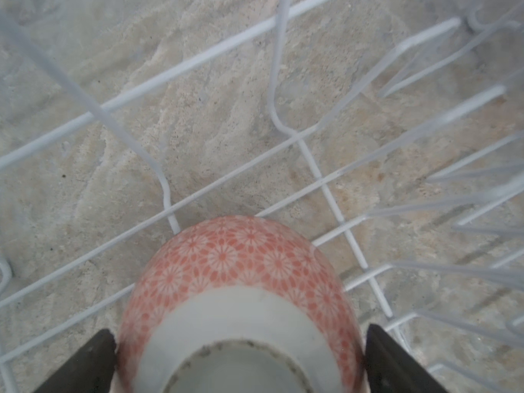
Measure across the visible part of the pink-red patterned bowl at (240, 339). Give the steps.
True size ≈ 7.5 cm
Edges: (123, 317), (354, 317)
Size in the image = 354 - 123 = 231 px
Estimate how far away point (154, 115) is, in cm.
17.0
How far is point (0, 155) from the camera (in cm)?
16.9
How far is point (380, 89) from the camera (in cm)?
16.9
